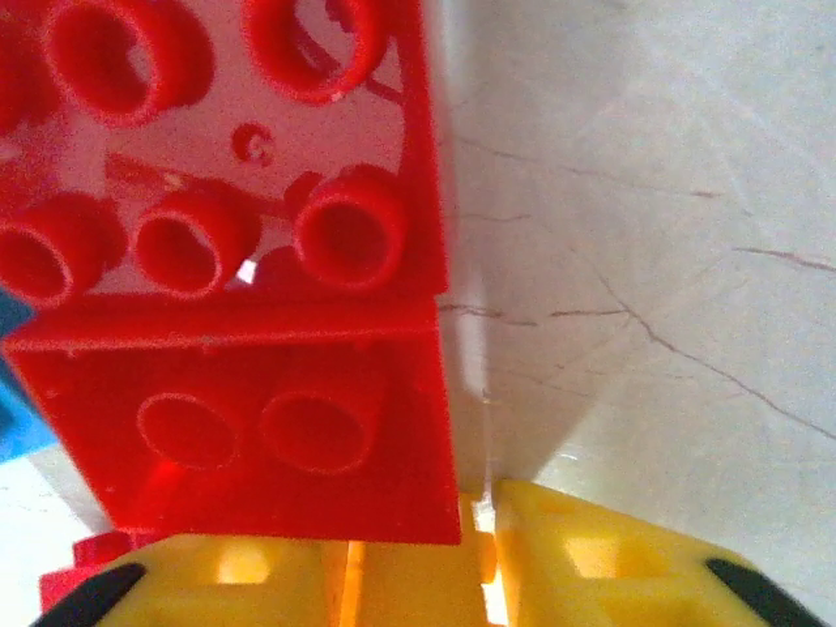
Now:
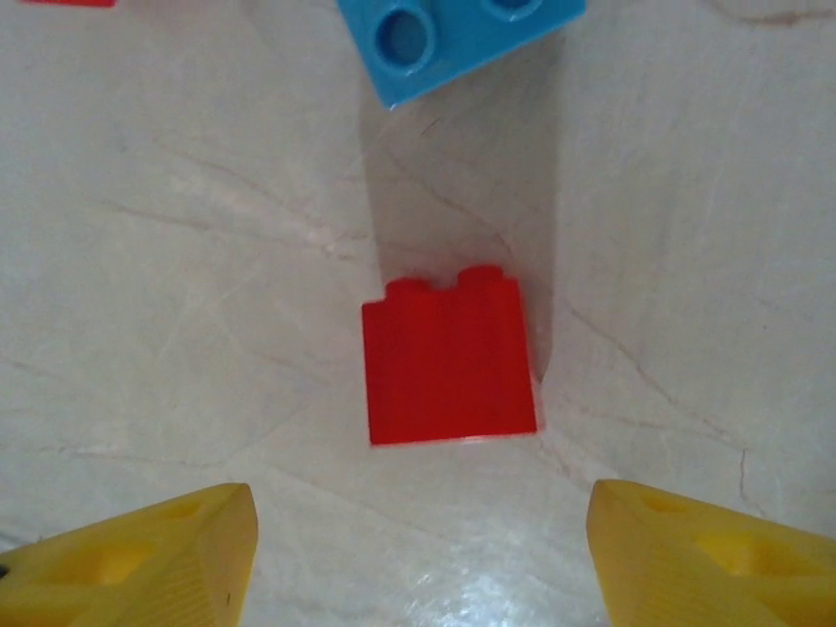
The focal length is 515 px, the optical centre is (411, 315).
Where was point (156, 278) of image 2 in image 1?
out of view
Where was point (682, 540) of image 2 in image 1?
on the gripper
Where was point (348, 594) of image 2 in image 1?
out of view
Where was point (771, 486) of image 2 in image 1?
out of view
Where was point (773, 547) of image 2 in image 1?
on the gripper
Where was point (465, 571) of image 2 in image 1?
out of view
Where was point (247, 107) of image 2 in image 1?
out of view
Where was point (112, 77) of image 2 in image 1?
out of view
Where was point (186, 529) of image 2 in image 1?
on the gripper
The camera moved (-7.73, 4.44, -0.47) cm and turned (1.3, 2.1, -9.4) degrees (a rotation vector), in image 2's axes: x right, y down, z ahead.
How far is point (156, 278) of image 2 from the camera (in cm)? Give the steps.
In image 1: out of view, so can't triangulate
Estimated depth ≈ 12.6 cm
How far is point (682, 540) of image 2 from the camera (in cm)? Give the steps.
In image 1: it moves with the camera, so can't triangulate
Estimated depth ≈ 6.7 cm
